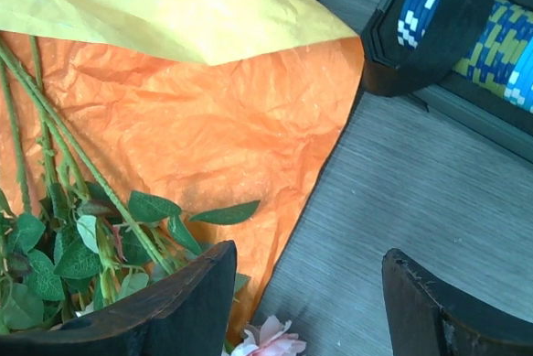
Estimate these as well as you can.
If a wipe transition reveals the image starting from the left edge, is the gripper revealed before or after the thin green stem seen at (1, 65)? after
Placing a thin print of this photo face up on a lightbox and looking down, which side would the thin green stem seen at (1, 65) appear on: right or left? left
